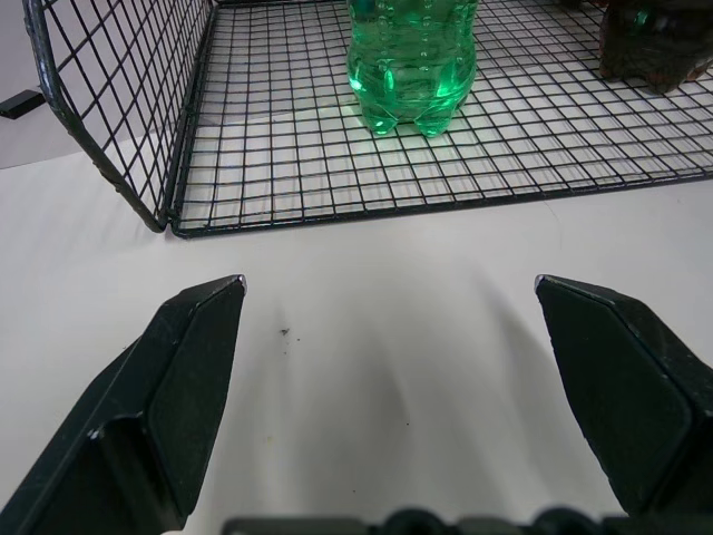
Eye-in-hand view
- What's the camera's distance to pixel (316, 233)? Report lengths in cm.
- 17.4 cm
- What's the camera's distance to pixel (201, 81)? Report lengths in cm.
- 24.8 cm
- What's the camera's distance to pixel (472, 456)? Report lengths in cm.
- 11.6 cm
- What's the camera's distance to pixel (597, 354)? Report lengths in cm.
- 7.9 cm
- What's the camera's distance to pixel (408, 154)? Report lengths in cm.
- 20.5 cm
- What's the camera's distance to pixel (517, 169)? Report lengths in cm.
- 19.3 cm
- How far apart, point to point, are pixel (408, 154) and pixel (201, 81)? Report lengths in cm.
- 13.2 cm
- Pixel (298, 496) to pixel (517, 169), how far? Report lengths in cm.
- 15.6 cm
